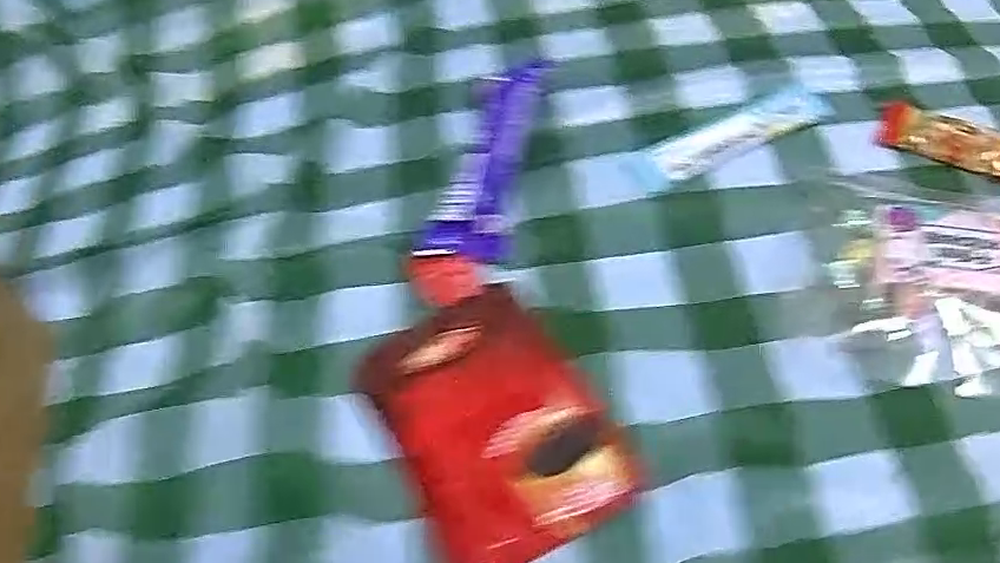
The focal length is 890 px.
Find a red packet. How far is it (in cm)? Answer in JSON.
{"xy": [517, 457], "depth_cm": 31.3}
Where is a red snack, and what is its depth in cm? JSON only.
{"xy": [936, 138], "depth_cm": 35.9}
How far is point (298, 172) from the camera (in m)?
0.43
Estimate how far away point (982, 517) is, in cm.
26.4
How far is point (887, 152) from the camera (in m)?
0.36
